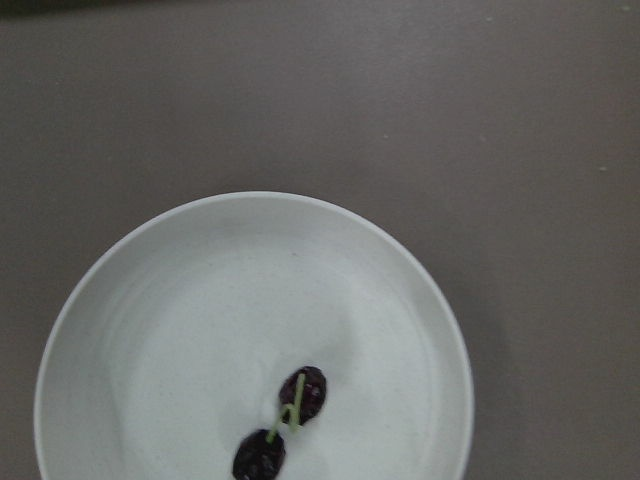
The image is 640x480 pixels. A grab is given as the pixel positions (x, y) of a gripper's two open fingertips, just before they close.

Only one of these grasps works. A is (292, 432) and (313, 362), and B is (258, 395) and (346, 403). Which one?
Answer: B

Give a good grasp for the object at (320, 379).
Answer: [[258, 396], [347, 400]]

